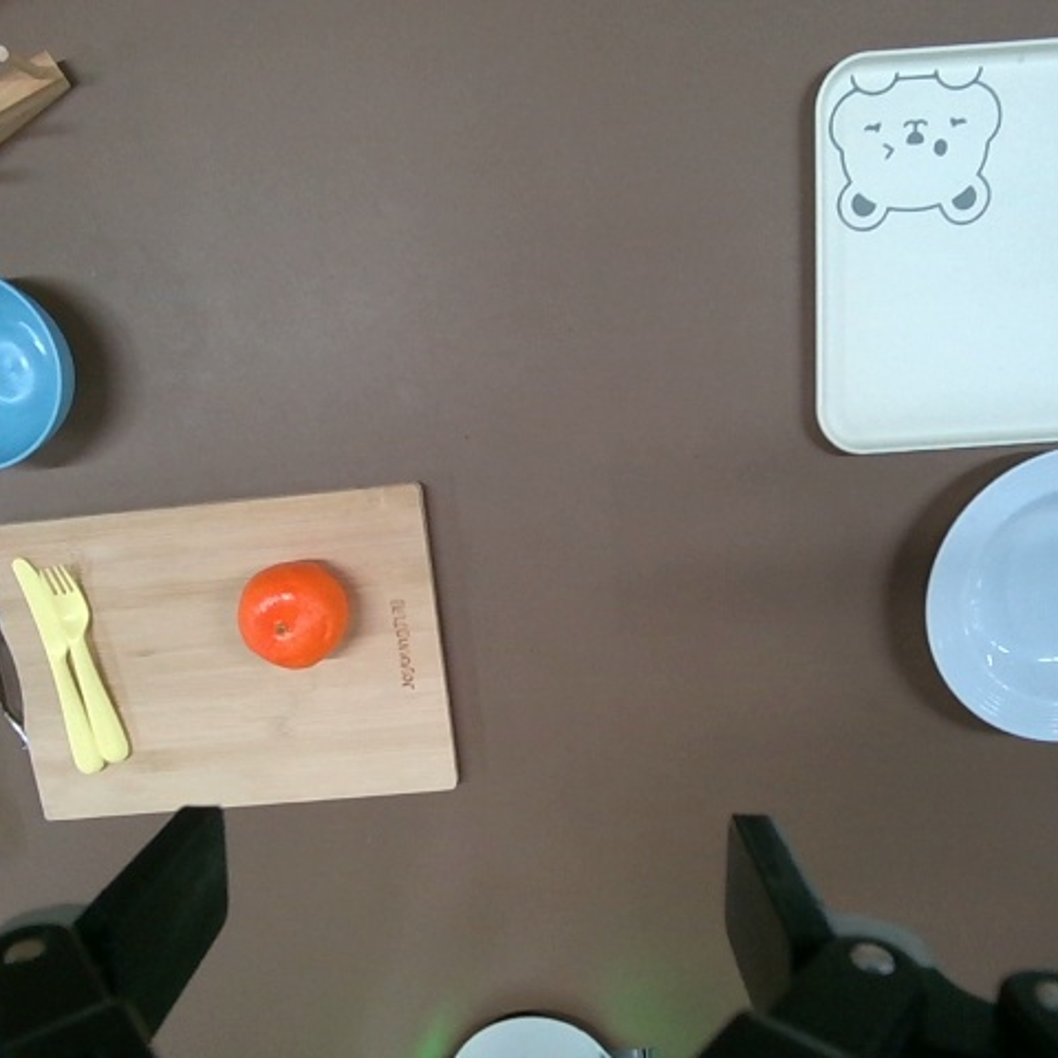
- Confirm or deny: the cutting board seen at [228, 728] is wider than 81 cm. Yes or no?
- No
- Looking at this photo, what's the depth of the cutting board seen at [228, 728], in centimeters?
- Roughly 65.3 cm
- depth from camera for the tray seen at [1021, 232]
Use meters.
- Roughly 0.584 m
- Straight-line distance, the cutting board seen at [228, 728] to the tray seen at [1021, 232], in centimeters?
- Roughly 67.7 cm
